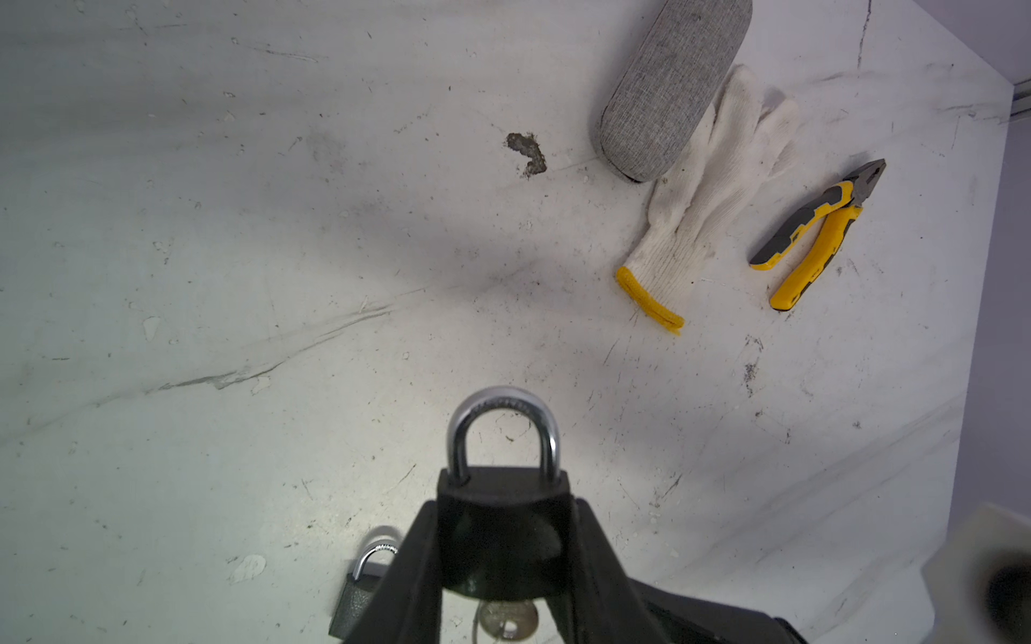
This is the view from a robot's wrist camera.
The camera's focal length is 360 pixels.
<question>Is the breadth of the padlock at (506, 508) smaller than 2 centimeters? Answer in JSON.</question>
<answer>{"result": false}</answer>
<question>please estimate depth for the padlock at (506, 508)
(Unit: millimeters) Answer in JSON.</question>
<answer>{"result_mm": 81}</answer>
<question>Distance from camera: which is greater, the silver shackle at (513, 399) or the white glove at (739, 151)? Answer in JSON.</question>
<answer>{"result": "white glove"}</answer>
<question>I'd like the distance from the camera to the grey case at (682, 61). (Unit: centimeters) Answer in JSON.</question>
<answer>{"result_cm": 23.1}</answer>
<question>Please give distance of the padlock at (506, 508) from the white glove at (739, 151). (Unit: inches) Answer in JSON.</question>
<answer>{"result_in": 11.8}</answer>
